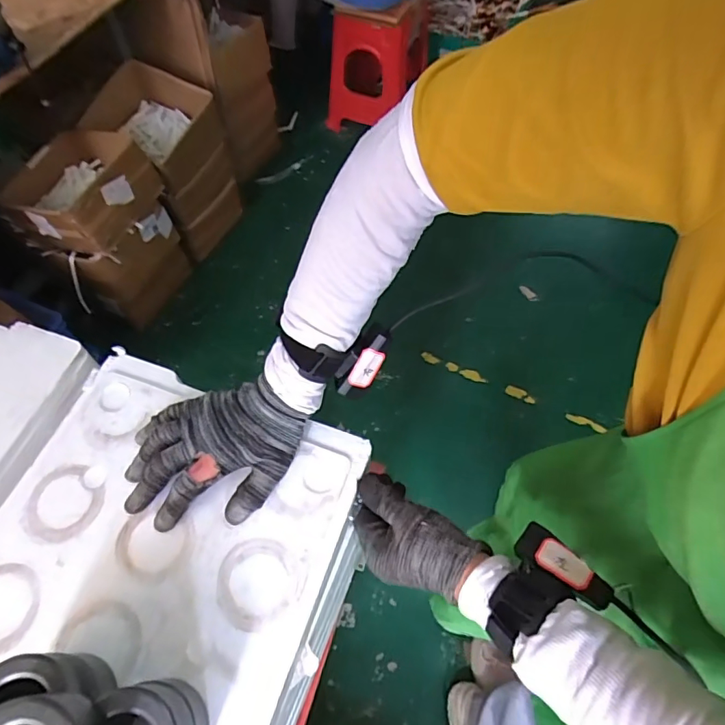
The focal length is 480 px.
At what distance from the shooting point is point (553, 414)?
1504 mm

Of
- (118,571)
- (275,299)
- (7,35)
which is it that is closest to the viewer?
(118,571)

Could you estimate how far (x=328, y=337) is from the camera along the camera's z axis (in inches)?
15.09

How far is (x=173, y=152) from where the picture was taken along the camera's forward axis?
4.752 ft

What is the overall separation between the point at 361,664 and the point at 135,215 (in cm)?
133.1

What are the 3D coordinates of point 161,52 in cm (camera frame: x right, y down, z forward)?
(-60.9, -94.0, 144.8)

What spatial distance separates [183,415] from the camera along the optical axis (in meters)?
0.417

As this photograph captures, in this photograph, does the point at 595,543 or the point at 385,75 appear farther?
the point at 385,75

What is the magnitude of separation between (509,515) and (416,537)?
0.854 ft

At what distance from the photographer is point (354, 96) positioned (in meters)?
2.052

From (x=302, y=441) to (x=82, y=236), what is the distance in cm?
115.9

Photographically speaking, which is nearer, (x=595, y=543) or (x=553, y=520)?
(x=595, y=543)

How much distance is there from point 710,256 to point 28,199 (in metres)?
1.630

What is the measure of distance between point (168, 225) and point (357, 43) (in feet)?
3.355

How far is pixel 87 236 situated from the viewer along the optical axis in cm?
126.8

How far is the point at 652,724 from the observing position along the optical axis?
0.255 meters

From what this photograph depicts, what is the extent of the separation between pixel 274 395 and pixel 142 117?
1.530m

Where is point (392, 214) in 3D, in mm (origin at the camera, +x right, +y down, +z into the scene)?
(19, -97, 316)

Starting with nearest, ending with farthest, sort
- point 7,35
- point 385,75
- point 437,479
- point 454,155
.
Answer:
point 454,155, point 7,35, point 437,479, point 385,75

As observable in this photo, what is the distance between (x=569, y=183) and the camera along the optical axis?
0.820ft

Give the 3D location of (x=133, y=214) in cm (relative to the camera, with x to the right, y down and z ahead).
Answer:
(-65.5, -42.3, 136.5)

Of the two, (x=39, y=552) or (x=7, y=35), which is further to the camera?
(x=7, y=35)

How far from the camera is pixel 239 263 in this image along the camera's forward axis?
1818 millimetres
